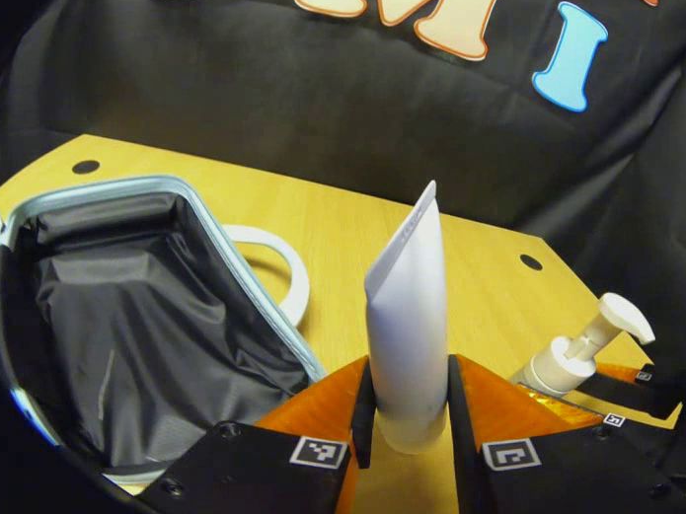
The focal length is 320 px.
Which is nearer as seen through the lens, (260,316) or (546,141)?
(260,316)

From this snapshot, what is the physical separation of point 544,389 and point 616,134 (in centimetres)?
75.7

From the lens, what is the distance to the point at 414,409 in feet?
0.361

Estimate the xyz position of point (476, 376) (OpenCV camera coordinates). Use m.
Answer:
(0.051, 0.057, 0.112)

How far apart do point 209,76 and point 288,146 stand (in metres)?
0.216

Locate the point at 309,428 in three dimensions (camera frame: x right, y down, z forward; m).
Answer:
(-0.014, 0.059, 0.084)

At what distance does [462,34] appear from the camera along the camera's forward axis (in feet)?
1.243

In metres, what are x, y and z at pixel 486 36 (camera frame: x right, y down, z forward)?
(0.226, -0.443, 0.385)

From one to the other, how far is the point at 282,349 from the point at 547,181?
2.195ft

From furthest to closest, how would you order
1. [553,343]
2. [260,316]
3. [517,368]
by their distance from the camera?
1. [517,368]
2. [260,316]
3. [553,343]

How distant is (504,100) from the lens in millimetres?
466

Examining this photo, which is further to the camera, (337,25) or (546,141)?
(546,141)

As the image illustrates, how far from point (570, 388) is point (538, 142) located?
576mm

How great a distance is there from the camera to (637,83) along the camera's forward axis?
0.390 meters

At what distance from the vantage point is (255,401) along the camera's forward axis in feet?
0.694

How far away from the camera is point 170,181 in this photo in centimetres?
31.1

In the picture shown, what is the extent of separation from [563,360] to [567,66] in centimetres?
64.4

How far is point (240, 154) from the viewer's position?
1.793ft

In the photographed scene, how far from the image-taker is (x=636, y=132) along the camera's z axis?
48.0 cm

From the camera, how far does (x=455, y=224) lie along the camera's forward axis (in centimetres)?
62.1

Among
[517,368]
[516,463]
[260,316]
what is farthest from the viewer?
[517,368]

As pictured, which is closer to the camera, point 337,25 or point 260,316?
point 260,316

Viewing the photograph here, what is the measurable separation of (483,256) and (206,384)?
1.662ft
